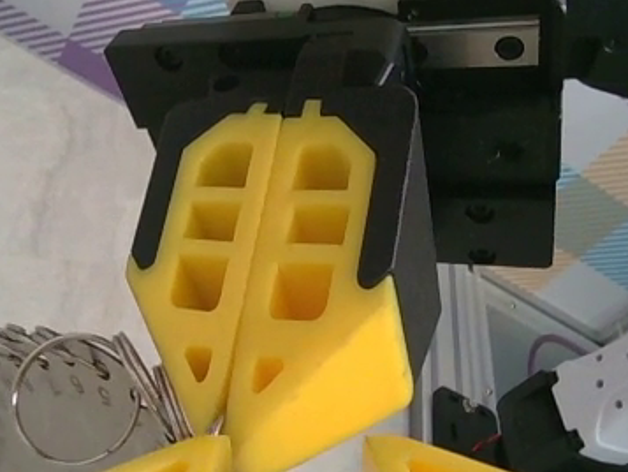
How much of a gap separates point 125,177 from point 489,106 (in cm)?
49.3

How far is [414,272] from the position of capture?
12.6 cm

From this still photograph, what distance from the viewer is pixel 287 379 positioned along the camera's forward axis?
110 mm

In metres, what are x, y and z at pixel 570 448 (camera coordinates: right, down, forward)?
(0.172, 0.142, 0.473)

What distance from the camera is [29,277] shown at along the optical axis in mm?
486

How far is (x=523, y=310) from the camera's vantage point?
0.823m

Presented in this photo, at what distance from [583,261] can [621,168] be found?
0.442ft

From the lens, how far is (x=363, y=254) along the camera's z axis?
4.53 inches

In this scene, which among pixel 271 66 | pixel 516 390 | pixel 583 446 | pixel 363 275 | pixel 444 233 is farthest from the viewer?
pixel 516 390

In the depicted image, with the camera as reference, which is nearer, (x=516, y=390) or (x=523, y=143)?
(x=523, y=143)

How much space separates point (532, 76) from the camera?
148 mm

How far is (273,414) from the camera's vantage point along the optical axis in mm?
109

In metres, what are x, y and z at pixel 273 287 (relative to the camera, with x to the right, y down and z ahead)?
(-0.007, 0.009, 0.118)

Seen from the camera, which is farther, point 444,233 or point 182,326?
point 444,233

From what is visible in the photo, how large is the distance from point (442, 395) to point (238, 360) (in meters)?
0.557

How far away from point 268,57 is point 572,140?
0.633m

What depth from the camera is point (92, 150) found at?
23.53 inches

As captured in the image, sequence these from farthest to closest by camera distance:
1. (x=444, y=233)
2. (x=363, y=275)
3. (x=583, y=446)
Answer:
(x=583, y=446), (x=444, y=233), (x=363, y=275)

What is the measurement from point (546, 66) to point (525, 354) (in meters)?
0.676

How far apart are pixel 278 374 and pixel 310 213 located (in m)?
0.029

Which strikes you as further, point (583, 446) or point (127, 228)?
point (127, 228)

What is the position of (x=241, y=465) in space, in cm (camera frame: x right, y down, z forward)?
(-1.2, 3.6, 11.1)

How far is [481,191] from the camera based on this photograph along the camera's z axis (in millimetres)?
164
